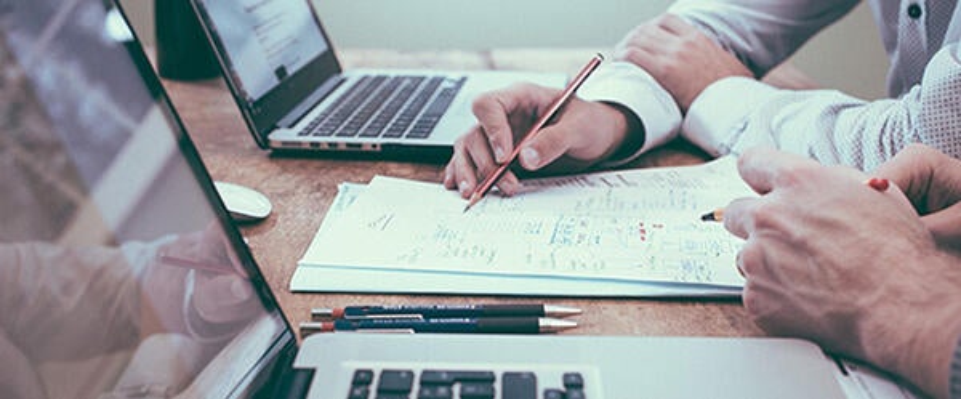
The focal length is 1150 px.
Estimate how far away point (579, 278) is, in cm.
66.4
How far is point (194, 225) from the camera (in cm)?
57.2
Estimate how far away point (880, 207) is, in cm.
62.0
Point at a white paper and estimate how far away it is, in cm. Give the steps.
Position in the image: (542, 229)
Edge pixels: (317, 233), (737, 239)
Span in pixels = sqrt((737 - 317)**2 + (239 - 233)**2) = 420 px
Real span ~ 26.1 cm
Depth = focal length * real span / span in pixels = 1150 * 26.1 / 420 = 71.5 cm
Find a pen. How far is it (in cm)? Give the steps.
Position in the image: (444, 324)
Edge pixels: (303, 327), (575, 324)
Span in pixels = sqrt((575 - 303)**2 + (327 - 324)**2) = 272 px
Real span ~ 14.5 cm
Depth = focal length * real span / span in pixels = 1150 * 14.5 / 272 = 61.3 cm
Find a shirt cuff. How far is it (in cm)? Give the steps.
Position in the image: (635, 101)
Edge pixels: (599, 68), (673, 137)
Span in pixels = sqrt((673 - 599)**2 + (137 - 68)**2) = 101 px
Real span ~ 7.8 cm
Depth = focal length * real span / span in pixels = 1150 * 7.8 / 101 = 88.8 cm
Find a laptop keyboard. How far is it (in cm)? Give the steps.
Position in the image: (386, 108)
Edge pixels: (298, 133), (463, 84)
Span in pixels = sqrt((463 - 298)**2 + (133 - 84)**2) = 172 px
Real span ~ 14.0 cm
Depth = focal length * real span / span in pixels = 1150 * 14.0 / 172 = 93.6 cm
